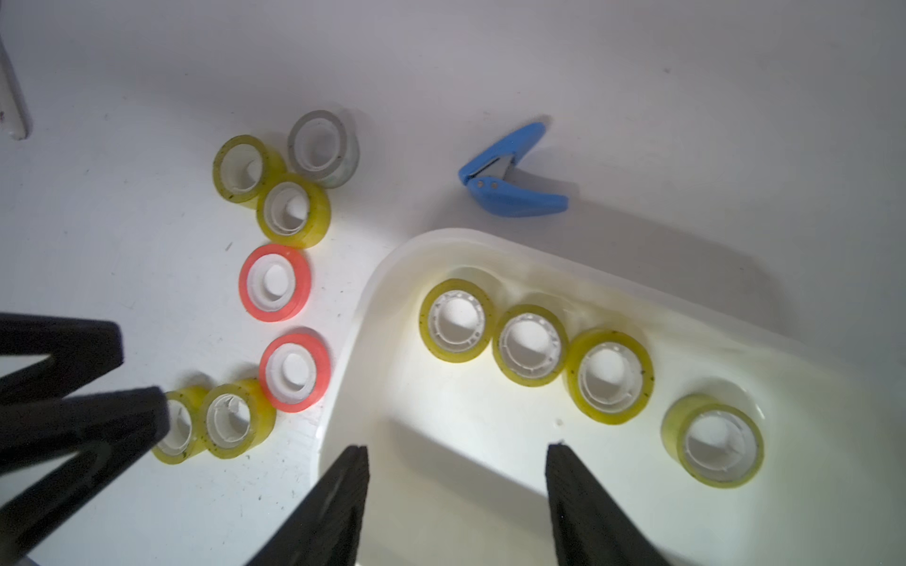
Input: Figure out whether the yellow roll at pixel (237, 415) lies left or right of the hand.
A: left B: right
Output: A
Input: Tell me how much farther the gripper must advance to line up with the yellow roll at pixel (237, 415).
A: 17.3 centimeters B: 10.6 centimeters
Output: B
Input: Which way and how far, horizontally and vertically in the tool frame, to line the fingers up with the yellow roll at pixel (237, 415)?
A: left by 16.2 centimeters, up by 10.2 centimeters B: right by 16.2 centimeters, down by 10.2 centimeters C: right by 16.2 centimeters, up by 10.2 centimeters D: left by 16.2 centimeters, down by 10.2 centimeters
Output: D
